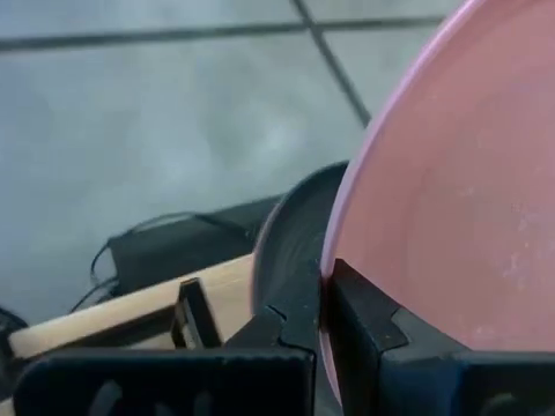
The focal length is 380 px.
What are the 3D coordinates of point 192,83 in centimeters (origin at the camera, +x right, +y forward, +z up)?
(-35.3, 157.6, 51.7)

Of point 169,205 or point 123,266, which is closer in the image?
point 123,266

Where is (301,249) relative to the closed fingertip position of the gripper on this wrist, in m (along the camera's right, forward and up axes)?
(0.000, 0.120, -0.005)

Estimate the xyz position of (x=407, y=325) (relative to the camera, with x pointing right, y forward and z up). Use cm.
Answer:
(2.3, 6.6, -2.1)

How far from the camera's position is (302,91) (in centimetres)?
173.4

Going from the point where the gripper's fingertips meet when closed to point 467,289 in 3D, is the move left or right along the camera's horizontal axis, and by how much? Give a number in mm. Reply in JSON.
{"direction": "right", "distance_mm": 51}

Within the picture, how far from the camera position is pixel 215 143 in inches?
57.90

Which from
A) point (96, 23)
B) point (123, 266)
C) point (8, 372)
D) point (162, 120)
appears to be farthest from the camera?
point (96, 23)

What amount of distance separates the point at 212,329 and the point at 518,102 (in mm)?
167

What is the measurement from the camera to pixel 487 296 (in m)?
0.126

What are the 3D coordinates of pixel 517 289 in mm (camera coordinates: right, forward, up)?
(84, 127, -29)

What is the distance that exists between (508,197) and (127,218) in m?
1.260

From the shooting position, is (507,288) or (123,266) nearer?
(507,288)

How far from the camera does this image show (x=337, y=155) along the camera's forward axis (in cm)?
161.3

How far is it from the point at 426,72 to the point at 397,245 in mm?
51

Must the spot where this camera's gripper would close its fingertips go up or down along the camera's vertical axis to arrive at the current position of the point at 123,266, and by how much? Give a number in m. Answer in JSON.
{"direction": "down", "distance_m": 0.088}

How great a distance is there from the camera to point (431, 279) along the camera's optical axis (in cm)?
12.1

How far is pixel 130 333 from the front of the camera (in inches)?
13.40

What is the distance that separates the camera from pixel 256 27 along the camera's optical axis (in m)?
1.853

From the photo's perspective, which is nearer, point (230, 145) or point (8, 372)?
point (8, 372)

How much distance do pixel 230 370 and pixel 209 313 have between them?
0.568 feet

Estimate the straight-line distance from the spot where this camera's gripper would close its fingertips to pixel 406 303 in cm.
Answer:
3.3

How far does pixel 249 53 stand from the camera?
175.5 cm

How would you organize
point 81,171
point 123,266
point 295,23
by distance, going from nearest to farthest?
point 123,266, point 81,171, point 295,23

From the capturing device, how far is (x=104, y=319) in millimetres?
345

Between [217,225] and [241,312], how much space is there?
0.422m

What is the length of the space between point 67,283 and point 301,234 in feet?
3.591
